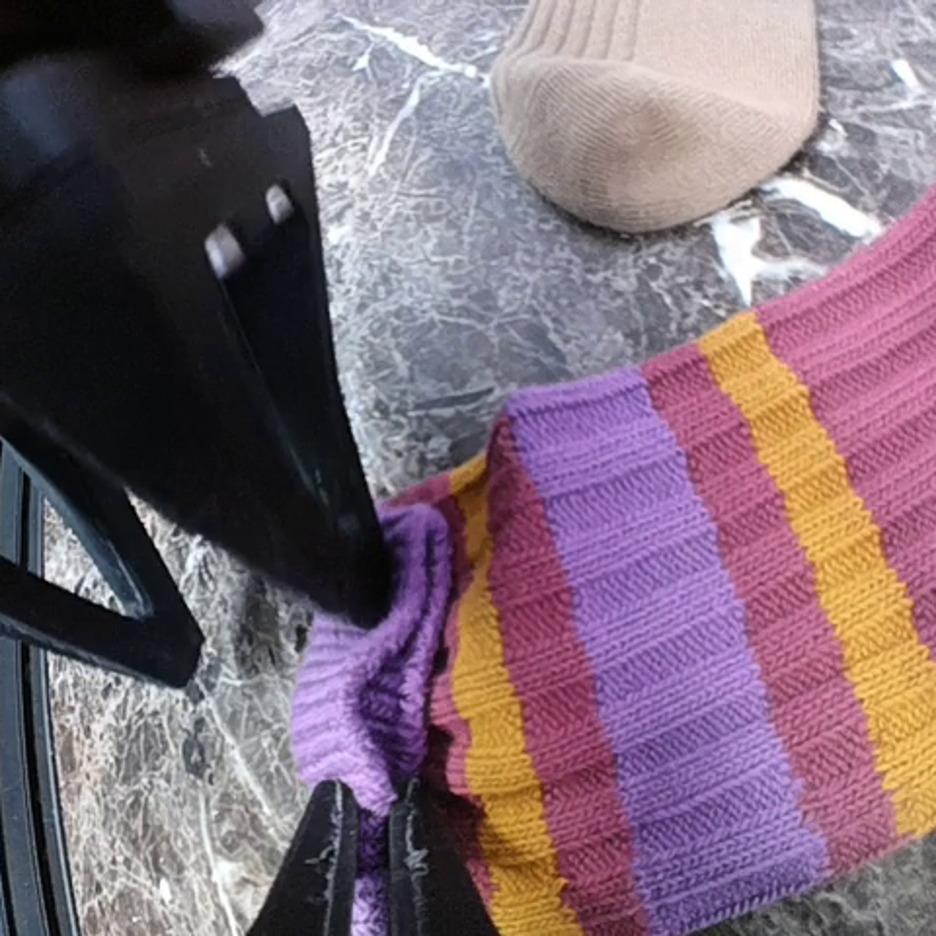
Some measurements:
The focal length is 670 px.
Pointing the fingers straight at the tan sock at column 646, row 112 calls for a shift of 0.046 meters to the right and 0.101 meters up.
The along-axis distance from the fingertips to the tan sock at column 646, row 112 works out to 0.052 meters.
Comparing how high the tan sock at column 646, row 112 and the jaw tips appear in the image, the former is higher.
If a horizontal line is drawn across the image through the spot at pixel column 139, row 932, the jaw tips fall above it.
